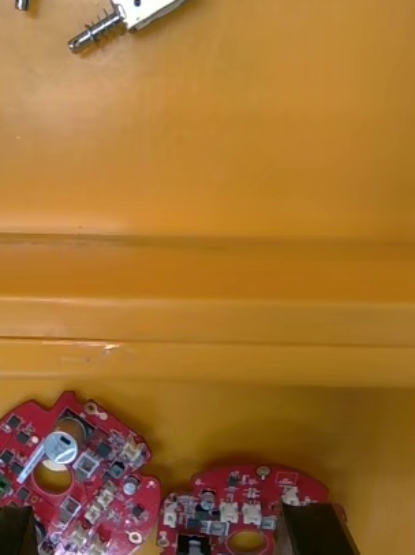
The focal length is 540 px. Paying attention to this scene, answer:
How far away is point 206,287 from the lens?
18.4 centimetres

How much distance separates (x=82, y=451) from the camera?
0.247m

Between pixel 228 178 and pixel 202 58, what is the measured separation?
49 mm

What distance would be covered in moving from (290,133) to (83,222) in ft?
0.308

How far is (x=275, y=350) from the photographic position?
18.0cm

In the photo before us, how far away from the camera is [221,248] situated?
228 mm

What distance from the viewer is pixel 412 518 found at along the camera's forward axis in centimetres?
28.3

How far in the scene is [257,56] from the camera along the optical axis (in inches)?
8.35

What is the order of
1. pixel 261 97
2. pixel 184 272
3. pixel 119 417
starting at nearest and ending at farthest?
pixel 184 272, pixel 261 97, pixel 119 417

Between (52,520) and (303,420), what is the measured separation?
0.133 meters

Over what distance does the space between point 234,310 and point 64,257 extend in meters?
0.073

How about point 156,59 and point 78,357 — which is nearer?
point 78,357

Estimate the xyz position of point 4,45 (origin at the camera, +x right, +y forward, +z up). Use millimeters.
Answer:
(-80, 204, 92)

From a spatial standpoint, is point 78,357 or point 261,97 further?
point 261,97

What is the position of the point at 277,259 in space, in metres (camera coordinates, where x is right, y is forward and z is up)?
(0.028, 0.217, 0.007)

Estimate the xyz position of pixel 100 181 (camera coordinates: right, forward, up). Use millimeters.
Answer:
(-45, 223, 41)

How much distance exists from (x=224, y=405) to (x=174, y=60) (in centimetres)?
15.4

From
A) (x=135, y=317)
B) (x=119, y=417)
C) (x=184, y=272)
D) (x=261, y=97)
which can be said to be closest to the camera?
(x=135, y=317)

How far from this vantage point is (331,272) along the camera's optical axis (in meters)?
0.204

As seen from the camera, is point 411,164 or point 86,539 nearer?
point 411,164

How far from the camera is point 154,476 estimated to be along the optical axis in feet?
0.838

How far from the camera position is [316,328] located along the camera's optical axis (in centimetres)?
17.8

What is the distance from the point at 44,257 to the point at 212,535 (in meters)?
0.163
